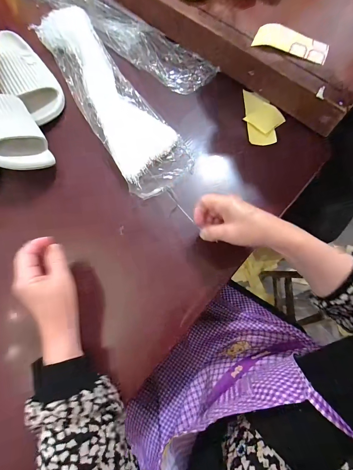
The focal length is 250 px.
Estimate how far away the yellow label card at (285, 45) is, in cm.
46.0
